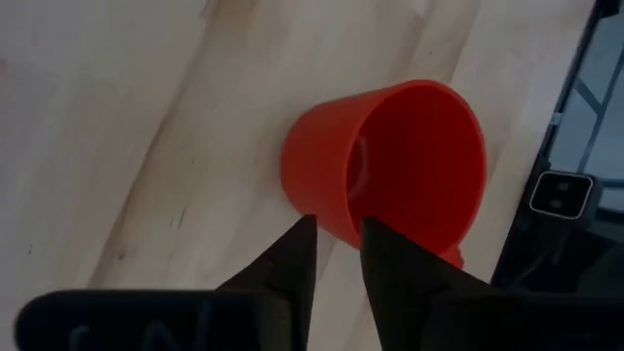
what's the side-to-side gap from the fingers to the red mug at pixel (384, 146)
3.8 cm right
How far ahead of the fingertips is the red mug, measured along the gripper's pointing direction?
11.7 cm
